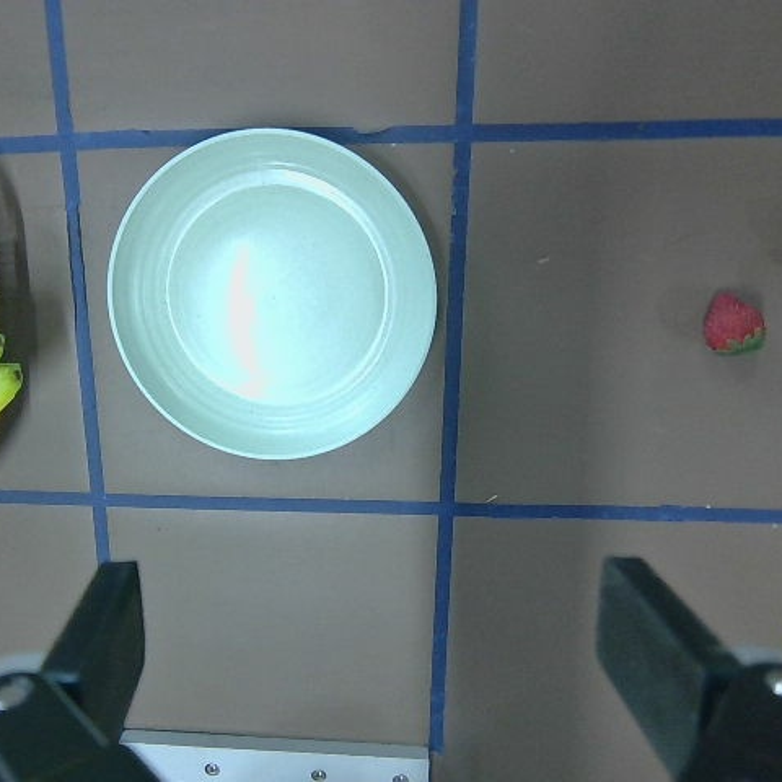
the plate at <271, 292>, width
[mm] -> 198
